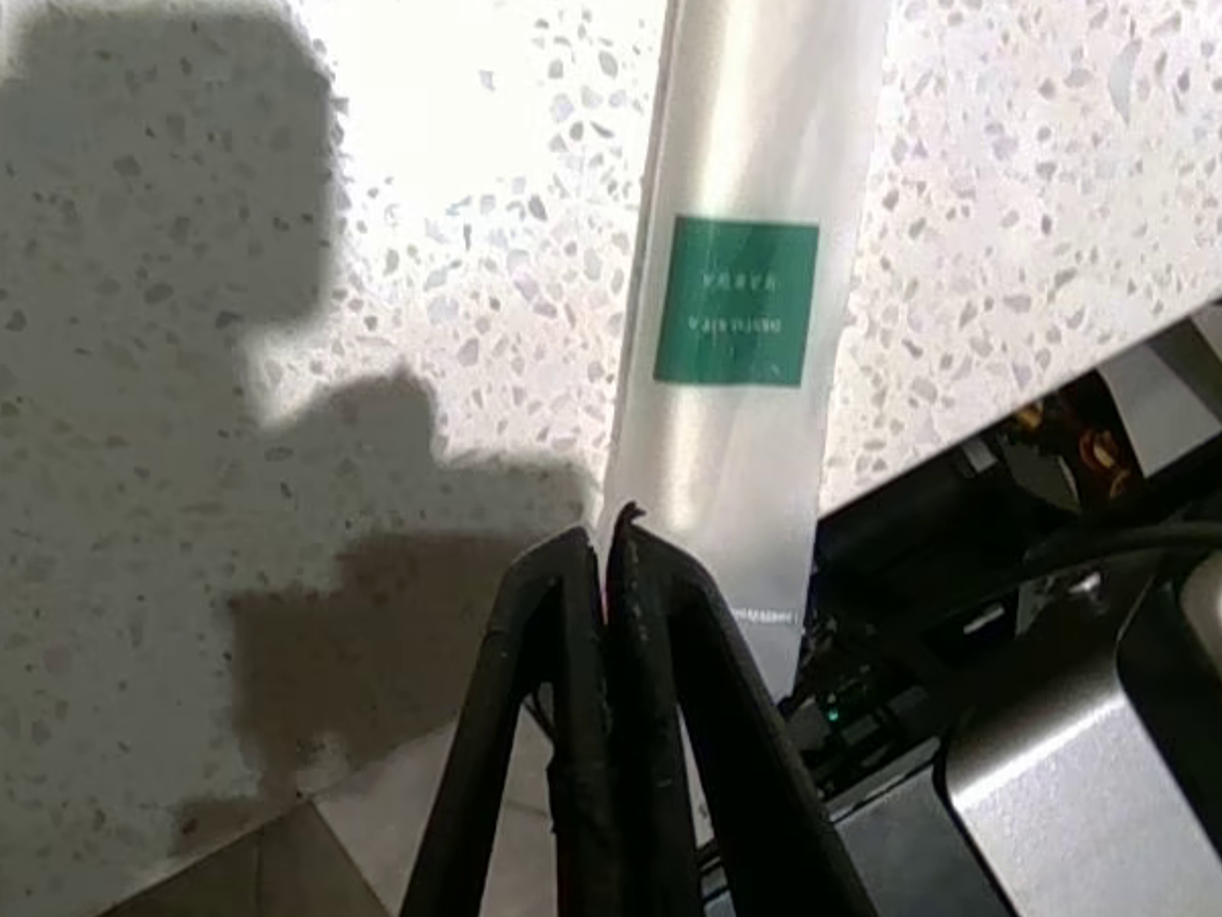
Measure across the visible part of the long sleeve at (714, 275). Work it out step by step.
Actual size ≈ 3.8 cm
Endpoints: (638, 264), (847, 295)
Size in pixels = √((847 − 638)² + (295 − 264)²) = 211 px
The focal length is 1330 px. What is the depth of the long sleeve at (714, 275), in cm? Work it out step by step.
Depth = focal length × actual size ÷ size in pixels = 1330 × 3.8 ÷ 211 = 24.0 cm
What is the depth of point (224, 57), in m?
0.213
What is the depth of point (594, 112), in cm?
22.4
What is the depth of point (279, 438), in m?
0.235
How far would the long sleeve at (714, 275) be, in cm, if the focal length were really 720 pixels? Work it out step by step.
Depth = focal length × actual size ÷ size in pixels = 720 × 3.8 ÷ 211 = 13.0 cm
